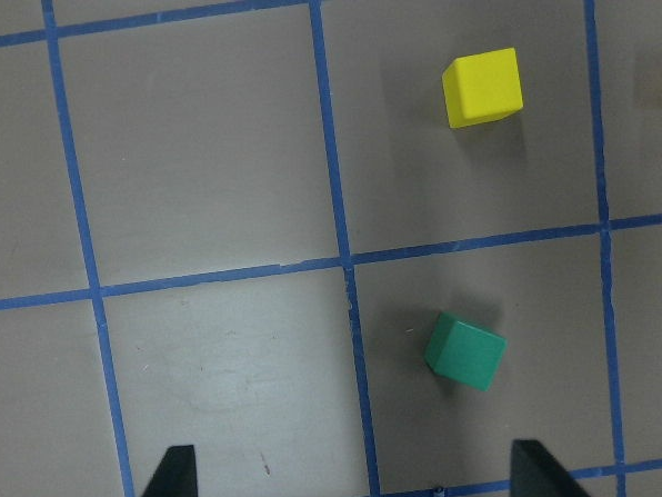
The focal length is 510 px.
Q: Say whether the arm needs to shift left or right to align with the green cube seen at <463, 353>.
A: Hmm, right.
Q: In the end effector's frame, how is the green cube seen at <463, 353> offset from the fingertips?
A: You'd move 12.2 cm to the right, 4.7 cm down and 28.5 cm forward.
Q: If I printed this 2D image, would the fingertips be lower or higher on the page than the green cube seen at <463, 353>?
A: The fingertips are lower in the 2D image.
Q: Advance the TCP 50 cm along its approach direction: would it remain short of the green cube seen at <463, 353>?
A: No
